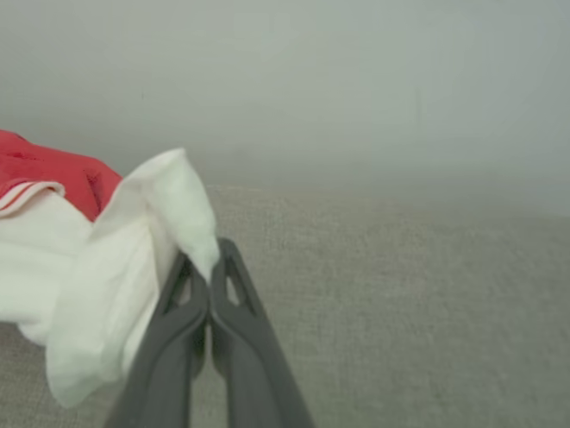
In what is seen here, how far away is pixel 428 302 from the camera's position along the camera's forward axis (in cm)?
21.2

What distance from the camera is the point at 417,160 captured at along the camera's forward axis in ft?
1.364

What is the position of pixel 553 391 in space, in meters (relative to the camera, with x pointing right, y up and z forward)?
(0.109, -0.073, 0.189)

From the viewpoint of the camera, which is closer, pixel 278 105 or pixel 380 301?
pixel 380 301

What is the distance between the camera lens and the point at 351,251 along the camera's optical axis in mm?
228

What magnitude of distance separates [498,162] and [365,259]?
25.6 centimetres

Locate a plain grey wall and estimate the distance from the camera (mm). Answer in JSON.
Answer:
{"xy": [258, 34], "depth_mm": 318}

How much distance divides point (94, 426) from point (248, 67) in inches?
10.95

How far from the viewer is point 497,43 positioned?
336mm

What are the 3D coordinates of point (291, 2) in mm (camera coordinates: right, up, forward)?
(4, 149, 304)

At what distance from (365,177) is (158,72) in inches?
8.51

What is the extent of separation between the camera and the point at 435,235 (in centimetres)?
24.9

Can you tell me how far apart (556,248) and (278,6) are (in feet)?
0.757

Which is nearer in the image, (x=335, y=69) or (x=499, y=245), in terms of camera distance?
(x=499, y=245)

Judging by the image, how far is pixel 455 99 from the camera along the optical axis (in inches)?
14.55

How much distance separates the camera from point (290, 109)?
0.367 meters

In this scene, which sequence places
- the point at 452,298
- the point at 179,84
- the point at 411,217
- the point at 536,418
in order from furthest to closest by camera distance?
the point at 179,84, the point at 411,217, the point at 452,298, the point at 536,418

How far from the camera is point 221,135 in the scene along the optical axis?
1.257ft
